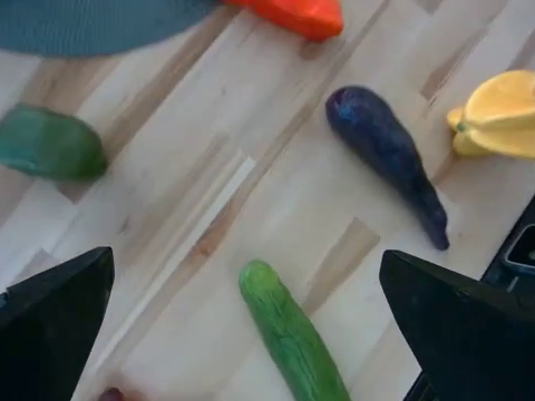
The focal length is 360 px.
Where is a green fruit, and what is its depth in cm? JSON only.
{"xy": [47, 146], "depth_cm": 22.6}
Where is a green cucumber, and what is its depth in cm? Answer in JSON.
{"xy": [294, 344], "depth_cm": 26.2}
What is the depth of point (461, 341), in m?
0.077
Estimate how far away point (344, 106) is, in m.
0.278
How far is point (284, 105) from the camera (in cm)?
29.9
